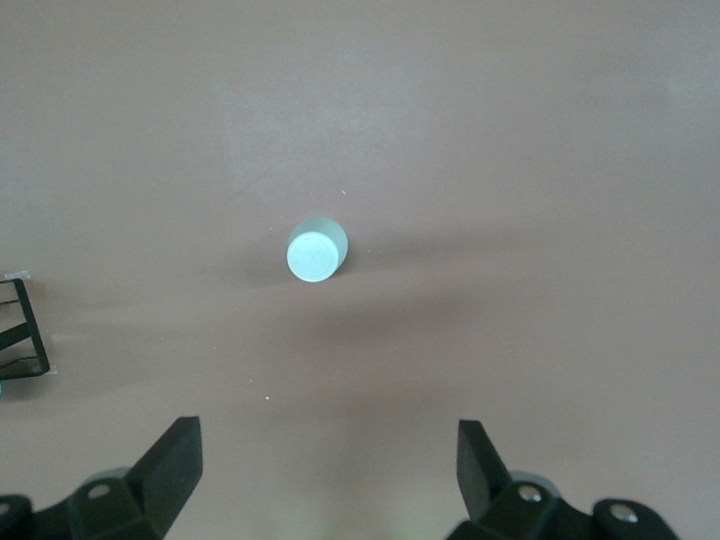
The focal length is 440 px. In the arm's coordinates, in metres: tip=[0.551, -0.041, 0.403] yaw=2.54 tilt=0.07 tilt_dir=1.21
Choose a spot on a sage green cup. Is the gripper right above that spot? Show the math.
Sage green cup: pixel (316, 249)
Where the gripper would land: (346, 261)
Offset right in the image ~ -0.031 m
Offset up in the image ~ 0.029 m
Image right, in the arm's axes = (cos(yaw), sin(yaw)) = (cos(2.54), sin(2.54)) = (-0.824, 0.566)
Image up, in the arm's axes = (-sin(yaw), cos(yaw)) = (-0.566, -0.824)
Move = offset right * image right + offset up * image up = -0.031 * (-0.824, 0.566) + 0.029 * (-0.566, -0.824) = (0.009, -0.041) m
New position = tip + move = (0.551, -0.041) + (0.009, -0.041) = (0.560, -0.082) m
Distance to move = sqrt(0.009**2 + (-0.041)**2) = 0.042 m
Lined up (within 0.02 m)? 0.042 >= 0.02, so no
